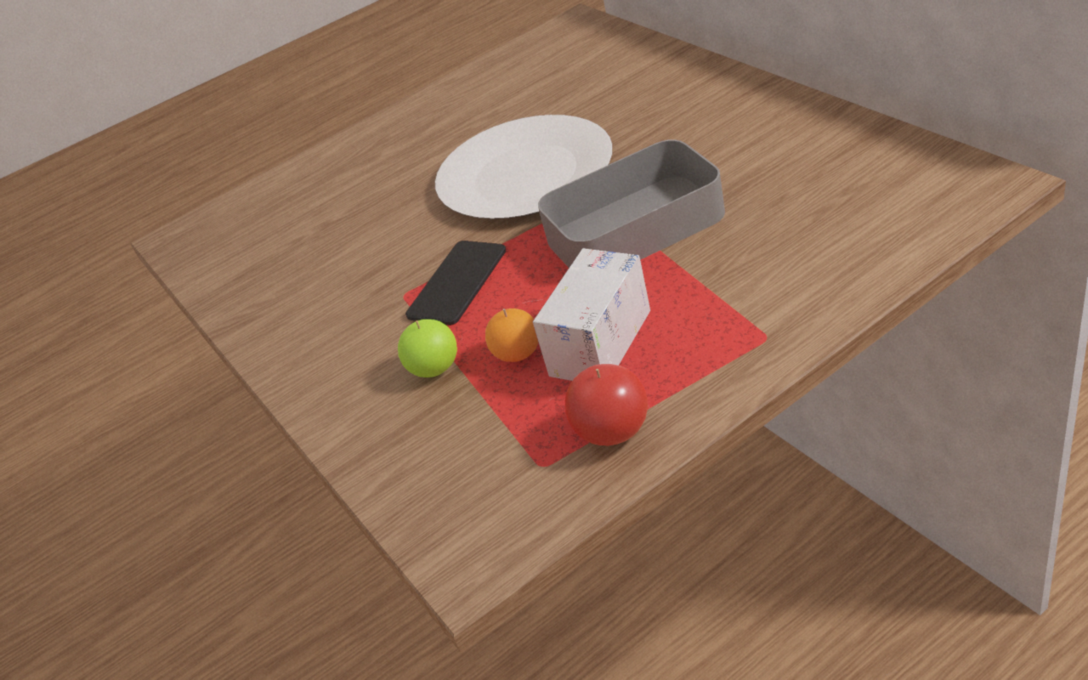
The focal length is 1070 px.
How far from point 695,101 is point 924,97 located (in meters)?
0.309

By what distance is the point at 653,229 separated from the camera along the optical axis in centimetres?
126.8

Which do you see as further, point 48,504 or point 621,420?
point 48,504

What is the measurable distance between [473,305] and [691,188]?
0.322 m

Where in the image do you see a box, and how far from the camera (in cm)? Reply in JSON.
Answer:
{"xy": [592, 313], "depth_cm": 110.3}

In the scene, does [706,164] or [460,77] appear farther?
[460,77]

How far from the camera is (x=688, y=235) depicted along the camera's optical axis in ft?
4.256

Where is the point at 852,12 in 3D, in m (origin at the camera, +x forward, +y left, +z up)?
(1.433, -0.412, 0.438)

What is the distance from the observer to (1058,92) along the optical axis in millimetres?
1237

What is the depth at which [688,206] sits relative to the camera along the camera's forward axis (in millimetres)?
1273

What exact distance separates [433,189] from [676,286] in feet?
1.443

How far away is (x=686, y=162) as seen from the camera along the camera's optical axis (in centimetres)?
136.7

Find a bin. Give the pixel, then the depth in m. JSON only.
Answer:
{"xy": [631, 199], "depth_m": 1.379}

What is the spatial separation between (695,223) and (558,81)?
0.486m

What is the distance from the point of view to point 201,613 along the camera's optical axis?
7.333 ft

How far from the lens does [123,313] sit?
315.5 centimetres

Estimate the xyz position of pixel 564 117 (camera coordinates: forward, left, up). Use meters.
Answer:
(1.541, -0.030, 0.319)

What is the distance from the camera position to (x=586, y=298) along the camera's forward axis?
3.686ft

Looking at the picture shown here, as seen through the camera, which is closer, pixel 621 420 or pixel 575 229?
pixel 621 420
